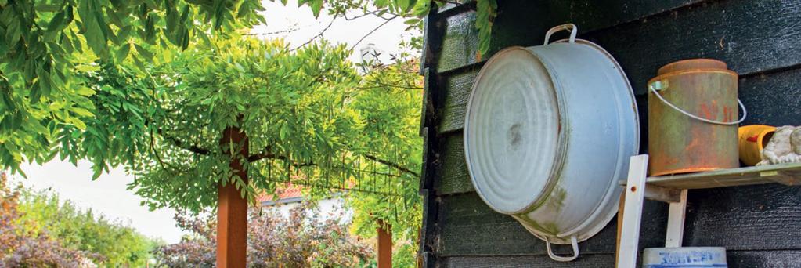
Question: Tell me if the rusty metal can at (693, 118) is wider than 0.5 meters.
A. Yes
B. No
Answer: B.

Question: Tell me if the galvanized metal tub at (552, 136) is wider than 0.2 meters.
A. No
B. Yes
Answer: B.

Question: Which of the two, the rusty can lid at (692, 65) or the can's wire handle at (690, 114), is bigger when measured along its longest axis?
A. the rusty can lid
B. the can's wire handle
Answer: B.

